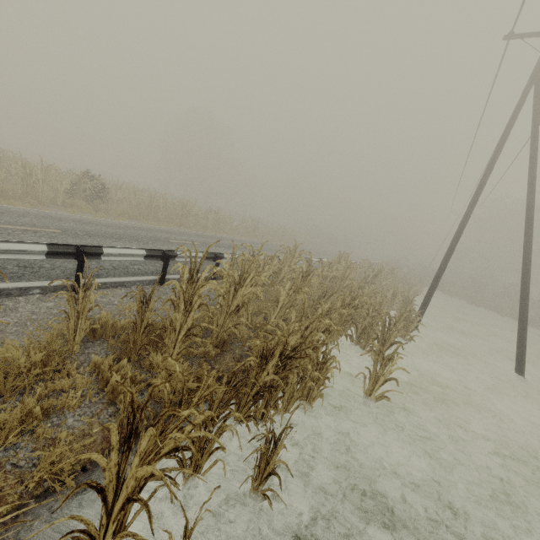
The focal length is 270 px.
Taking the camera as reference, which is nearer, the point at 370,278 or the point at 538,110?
the point at 538,110

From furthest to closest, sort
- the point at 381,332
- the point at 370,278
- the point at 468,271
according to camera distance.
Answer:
the point at 468,271, the point at 370,278, the point at 381,332

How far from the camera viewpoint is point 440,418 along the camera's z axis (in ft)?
20.5

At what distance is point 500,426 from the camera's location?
676 cm

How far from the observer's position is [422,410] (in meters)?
6.30

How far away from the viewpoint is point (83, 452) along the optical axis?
273 cm

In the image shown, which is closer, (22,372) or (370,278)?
(22,372)

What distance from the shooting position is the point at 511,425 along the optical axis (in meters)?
6.99

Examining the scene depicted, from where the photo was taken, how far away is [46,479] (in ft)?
7.99

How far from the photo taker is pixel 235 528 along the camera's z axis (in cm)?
282

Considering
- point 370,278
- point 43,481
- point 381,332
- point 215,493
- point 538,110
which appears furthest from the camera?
point 370,278

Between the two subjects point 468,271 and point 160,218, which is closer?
point 160,218

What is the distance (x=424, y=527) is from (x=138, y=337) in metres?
4.57

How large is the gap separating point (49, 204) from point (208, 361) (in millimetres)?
13046

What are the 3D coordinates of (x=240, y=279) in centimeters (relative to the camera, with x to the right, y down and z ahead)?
(-53, 18, 493)

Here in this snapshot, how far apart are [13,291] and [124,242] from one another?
4.82 meters

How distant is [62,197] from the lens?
1359 cm

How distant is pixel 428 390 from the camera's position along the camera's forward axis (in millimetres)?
7418

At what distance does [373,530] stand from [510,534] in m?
2.33

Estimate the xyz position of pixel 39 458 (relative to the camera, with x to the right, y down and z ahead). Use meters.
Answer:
(-2.14, 1.75, 2.51)

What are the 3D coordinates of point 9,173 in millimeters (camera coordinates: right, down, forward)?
(-13429, -4984, 13930)
